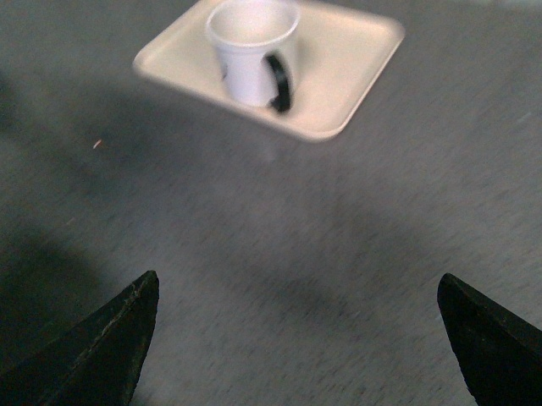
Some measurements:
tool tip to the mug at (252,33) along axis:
13in
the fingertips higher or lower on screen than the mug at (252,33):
lower
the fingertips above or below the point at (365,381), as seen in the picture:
above
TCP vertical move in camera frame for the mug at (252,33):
up
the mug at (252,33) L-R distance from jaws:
1in left
